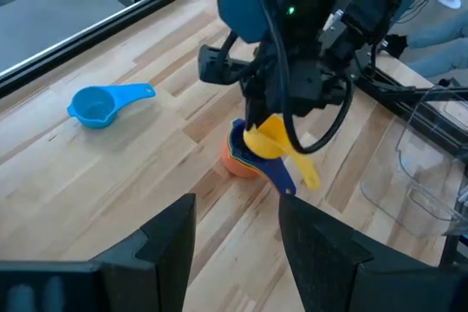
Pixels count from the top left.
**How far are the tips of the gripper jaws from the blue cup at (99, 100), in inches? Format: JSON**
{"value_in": 16.4}

